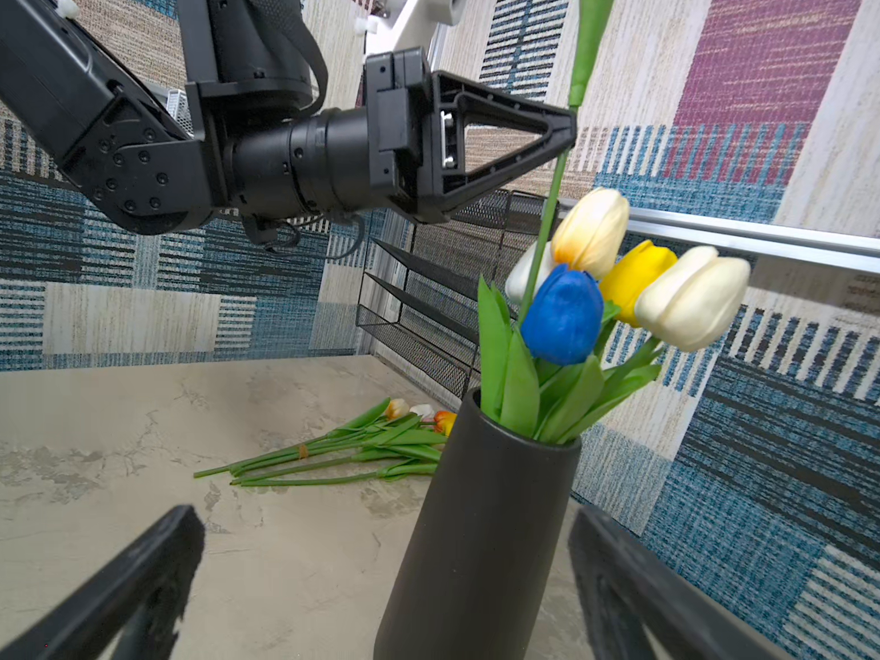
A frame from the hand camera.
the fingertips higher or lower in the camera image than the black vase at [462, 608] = higher
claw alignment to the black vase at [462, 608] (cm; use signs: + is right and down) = (4.6, 15.9)
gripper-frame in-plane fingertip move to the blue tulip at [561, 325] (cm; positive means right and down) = (8.3, -0.2)
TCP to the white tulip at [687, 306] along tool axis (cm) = 8.4
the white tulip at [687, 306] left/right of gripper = right
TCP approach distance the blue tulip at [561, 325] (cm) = 9.4
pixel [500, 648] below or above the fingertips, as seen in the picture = below
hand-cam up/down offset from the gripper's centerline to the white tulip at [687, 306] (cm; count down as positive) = -1.6
